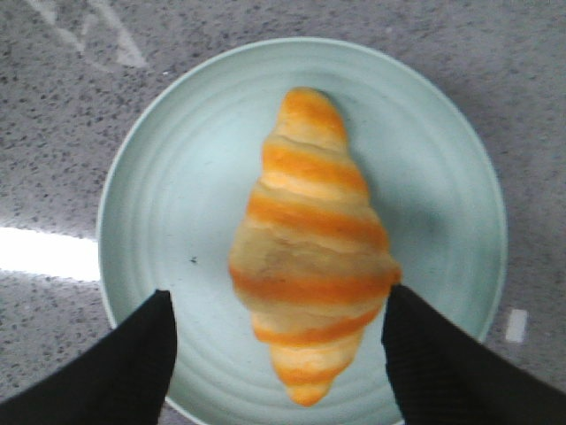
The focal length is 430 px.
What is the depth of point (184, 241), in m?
0.225
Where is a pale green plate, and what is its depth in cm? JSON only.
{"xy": [186, 168], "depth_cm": 22.3}
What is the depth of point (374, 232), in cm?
20.2
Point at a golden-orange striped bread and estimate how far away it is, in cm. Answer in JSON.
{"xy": [313, 269], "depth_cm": 18.8}
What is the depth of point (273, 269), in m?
0.189
